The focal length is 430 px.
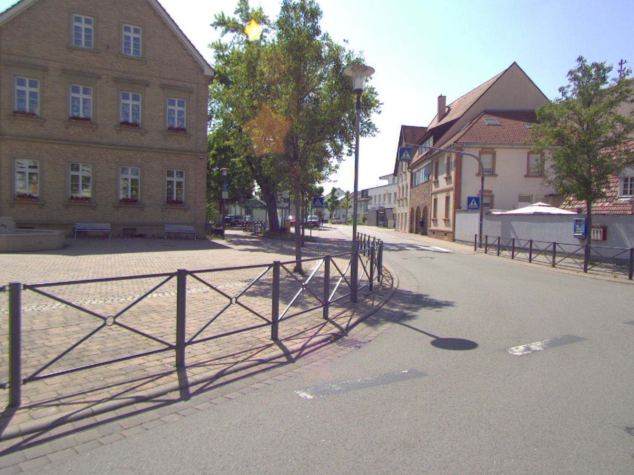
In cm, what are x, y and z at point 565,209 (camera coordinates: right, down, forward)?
(1340, -144, 2360)

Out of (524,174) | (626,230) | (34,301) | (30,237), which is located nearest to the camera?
(34,301)

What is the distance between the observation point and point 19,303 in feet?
22.6

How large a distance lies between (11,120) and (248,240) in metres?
13.5

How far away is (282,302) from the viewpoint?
7.96 meters

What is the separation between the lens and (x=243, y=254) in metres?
16.1

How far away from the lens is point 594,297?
29.9 ft

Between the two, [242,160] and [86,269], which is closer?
[86,269]

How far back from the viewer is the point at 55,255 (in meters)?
12.7

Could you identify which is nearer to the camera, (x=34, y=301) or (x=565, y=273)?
(x=34, y=301)

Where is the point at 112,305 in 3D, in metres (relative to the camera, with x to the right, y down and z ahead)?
(-3.43, 1.09, 7.15)

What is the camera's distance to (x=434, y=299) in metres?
9.06

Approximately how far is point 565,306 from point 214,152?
1748 inches

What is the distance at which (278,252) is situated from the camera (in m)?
17.3

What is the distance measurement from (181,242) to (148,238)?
2.93 m

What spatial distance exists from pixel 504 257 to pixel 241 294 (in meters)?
14.2

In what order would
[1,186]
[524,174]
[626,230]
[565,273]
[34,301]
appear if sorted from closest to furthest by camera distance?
[34,301]
[565,273]
[626,230]
[1,186]
[524,174]

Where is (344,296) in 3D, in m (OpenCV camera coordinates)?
(0.56, 1.17, 8.91)

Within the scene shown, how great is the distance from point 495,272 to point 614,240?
7851mm

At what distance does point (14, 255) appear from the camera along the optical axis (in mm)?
12319

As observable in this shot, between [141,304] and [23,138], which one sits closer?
[141,304]

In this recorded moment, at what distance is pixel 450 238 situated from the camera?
32561 mm

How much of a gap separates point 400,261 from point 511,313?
8734mm
